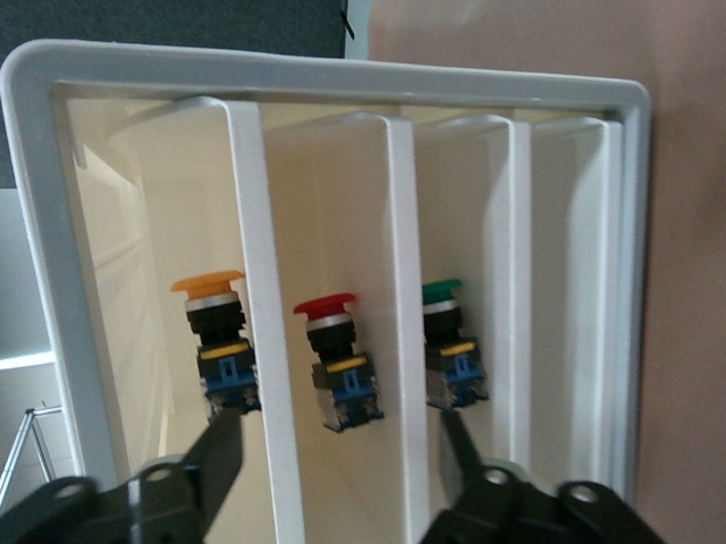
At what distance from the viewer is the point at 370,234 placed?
226 mm

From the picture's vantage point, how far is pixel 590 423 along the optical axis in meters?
0.275

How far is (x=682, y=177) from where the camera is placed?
9.18 inches

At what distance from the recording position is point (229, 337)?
237 mm

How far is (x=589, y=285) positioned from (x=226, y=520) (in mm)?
291

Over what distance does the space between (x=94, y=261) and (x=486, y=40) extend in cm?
34.5

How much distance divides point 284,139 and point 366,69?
0.216 feet

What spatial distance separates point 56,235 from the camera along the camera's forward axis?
0.459 ft

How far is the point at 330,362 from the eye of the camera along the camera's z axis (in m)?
0.252

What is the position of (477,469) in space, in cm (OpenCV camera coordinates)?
(2.9, 5.1, 11.6)

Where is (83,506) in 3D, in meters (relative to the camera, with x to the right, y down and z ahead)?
(-0.065, 0.053, 0.100)

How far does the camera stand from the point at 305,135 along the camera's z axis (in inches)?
8.55

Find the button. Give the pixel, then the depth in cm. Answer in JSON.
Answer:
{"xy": [216, 323], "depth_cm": 23.2}

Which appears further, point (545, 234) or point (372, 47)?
point (372, 47)

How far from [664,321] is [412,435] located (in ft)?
0.531

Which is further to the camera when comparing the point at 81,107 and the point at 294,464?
the point at 294,464

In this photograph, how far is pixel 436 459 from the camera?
0.916ft

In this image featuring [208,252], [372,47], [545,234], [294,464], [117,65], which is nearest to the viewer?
[117,65]
